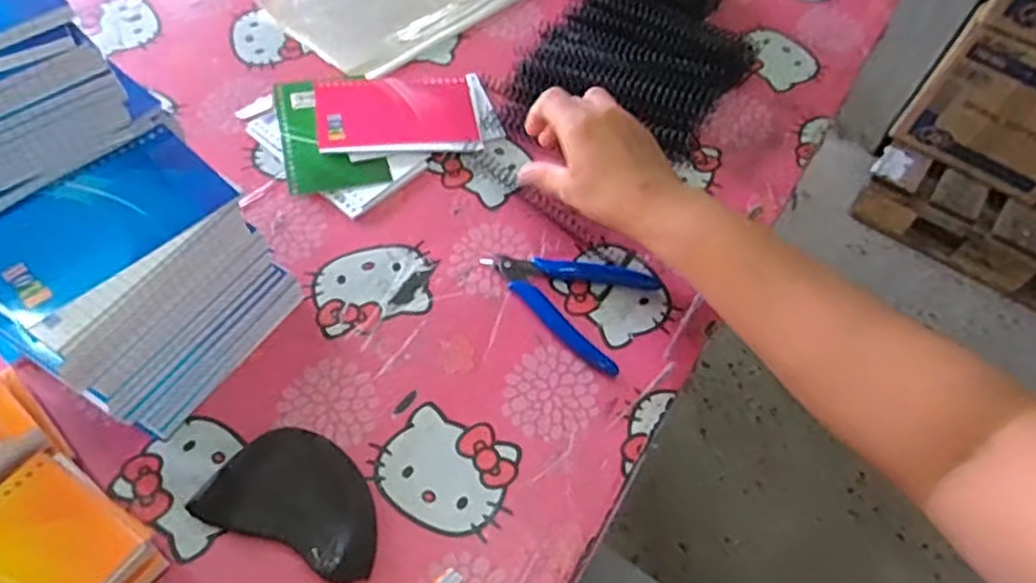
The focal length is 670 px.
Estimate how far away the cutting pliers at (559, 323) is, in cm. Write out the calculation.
Edge pixels: (480, 260), (662, 284)
Physical span across the view ≈ 13.2 cm
Apparent span = sqrt((662 - 480)^2 + (284 - 260)^2) = 184 px
Distance from the camera = focal length * physical span / apparent span = 670 * 13.2 / 184 = 48.1 cm
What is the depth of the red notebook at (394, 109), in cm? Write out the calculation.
Edge pixels: (314, 121), (495, 113)
Physical span across the view ≈ 15.0 cm
Apparent span = sqrt((495 - 314)^2 + (121 - 113)^2) = 181 px
Distance from the camera = focal length * physical span / apparent span = 670 * 15.0 / 181 = 55.5 cm
